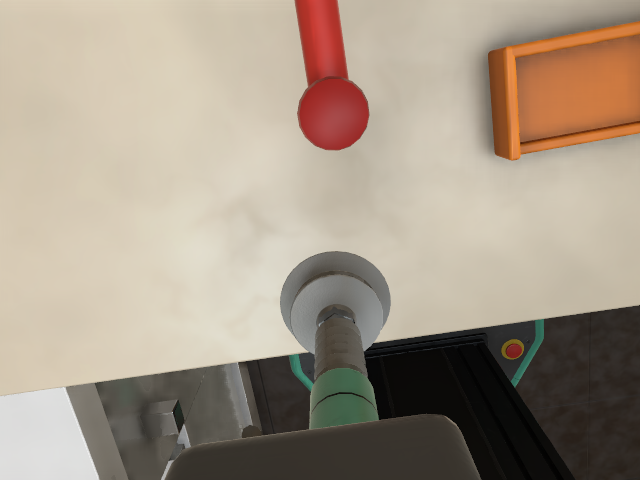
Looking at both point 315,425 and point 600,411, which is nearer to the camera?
point 315,425

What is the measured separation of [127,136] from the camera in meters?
0.260

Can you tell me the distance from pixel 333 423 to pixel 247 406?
1.197 meters

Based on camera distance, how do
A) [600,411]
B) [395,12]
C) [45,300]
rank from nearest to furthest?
[395,12] < [45,300] < [600,411]

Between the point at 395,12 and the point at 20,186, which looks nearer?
the point at 395,12

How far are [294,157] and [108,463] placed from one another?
0.474 meters

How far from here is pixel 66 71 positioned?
249 mm

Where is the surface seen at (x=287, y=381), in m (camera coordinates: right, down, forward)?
(-0.090, 0.393, 1.291)

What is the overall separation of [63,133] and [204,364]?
16.2 centimetres

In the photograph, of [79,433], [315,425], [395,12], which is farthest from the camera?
[79,433]

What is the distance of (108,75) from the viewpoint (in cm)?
25.0

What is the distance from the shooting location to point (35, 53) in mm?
247

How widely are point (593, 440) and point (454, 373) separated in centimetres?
80.3

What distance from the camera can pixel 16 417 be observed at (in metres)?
0.493

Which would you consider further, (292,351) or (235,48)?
(292,351)

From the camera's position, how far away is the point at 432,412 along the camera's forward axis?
778 millimetres

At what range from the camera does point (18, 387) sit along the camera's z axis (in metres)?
0.308

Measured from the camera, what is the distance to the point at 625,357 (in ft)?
4.170

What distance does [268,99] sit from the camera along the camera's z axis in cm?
25.4

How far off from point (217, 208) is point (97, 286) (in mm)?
92

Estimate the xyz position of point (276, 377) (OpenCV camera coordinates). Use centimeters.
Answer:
(-12.1, 38.1, 128.7)

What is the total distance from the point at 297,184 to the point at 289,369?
3.564ft

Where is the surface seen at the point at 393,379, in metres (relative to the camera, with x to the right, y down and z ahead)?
(0.140, 0.265, 0.882)
